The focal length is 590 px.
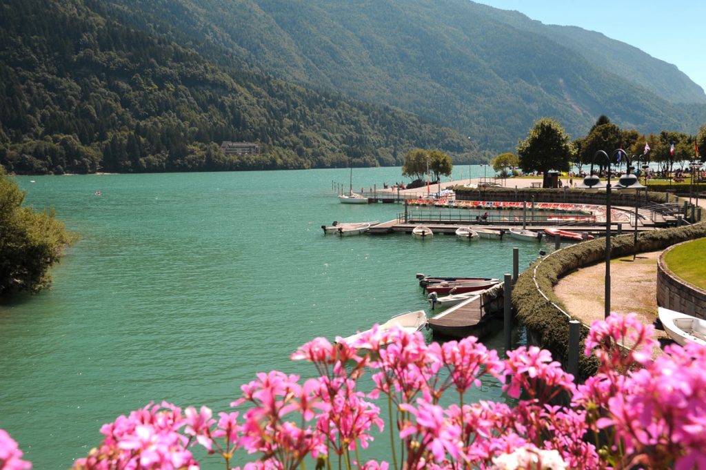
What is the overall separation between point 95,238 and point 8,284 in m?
29.9

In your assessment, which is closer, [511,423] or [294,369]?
[511,423]

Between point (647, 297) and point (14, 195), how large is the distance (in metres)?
34.5

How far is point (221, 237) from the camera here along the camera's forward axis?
215 feet

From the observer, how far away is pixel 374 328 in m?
3.63

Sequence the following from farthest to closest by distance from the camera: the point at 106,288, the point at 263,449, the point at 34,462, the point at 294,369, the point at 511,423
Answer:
the point at 106,288, the point at 294,369, the point at 34,462, the point at 511,423, the point at 263,449

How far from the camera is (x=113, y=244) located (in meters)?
59.6

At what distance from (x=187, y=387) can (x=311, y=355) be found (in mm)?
19562

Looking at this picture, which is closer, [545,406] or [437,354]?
[437,354]

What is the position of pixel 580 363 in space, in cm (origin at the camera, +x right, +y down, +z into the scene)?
(567, 319, 1476)

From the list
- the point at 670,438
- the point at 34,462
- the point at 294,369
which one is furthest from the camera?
the point at 294,369

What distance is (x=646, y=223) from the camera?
55969 mm

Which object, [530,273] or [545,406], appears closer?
[545,406]

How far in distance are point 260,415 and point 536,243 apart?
190ft

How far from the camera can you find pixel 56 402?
67.7 feet

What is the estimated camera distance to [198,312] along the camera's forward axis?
32.3m

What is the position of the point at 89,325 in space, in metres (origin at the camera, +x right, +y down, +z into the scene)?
(-13.42, 4.61, 30.28)

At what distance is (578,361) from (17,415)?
1753cm

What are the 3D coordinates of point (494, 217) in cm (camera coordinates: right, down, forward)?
(1846, -234, 7731)

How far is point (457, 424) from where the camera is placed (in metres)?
3.63

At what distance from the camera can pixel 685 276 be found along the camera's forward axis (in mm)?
22562

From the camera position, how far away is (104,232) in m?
69.1

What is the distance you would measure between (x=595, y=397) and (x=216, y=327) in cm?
2712
